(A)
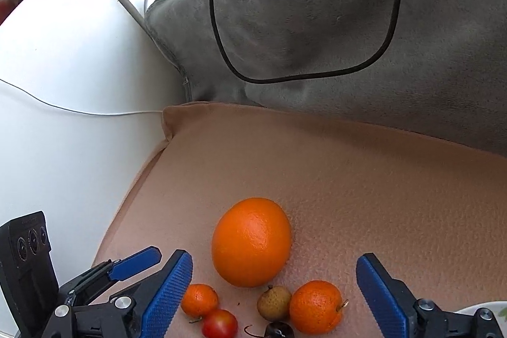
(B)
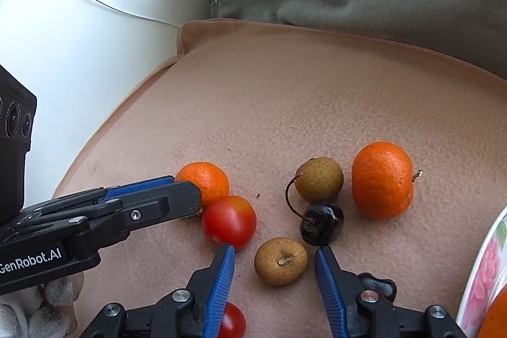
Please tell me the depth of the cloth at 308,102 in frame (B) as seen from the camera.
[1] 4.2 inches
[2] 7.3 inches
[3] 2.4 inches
[2]
